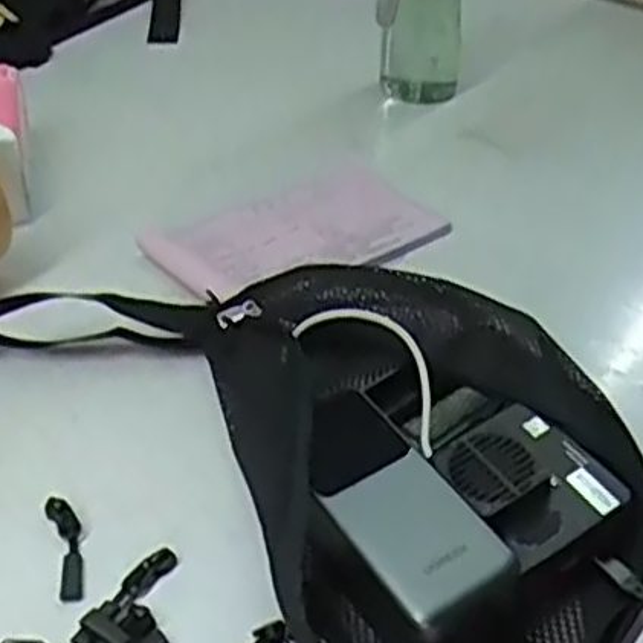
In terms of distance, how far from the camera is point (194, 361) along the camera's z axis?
20.82 inches

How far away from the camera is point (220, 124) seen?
2.868ft

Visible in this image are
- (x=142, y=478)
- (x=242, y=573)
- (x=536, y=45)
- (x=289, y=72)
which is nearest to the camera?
(x=242, y=573)

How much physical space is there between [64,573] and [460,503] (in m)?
0.18

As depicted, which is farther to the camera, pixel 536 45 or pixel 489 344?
pixel 536 45

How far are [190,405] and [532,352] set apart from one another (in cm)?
18.7

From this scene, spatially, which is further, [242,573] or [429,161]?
[429,161]

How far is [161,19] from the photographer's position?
0.93m

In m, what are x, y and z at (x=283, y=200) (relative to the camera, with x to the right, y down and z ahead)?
(-0.027, -0.086, 0.667)

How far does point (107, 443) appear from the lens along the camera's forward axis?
19.35 inches

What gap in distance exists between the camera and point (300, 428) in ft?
1.39

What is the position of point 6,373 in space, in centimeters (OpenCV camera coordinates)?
(-17.6, 2.9, 53.4)

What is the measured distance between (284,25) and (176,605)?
71.1 cm

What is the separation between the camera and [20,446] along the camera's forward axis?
48.8 centimetres

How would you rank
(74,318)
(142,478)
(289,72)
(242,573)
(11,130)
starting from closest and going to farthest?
(242,573) → (142,478) → (74,318) → (11,130) → (289,72)

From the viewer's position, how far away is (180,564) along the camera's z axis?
1.420ft

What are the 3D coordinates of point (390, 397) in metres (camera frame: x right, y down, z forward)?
(0.038, 0.042, 0.513)

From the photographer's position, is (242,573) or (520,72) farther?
(520,72)

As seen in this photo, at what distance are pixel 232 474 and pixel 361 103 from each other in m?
0.46

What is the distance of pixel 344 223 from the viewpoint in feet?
2.11

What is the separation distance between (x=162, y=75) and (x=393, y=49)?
0.24 metres

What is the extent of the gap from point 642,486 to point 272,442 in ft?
0.58

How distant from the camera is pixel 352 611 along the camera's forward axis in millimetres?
410
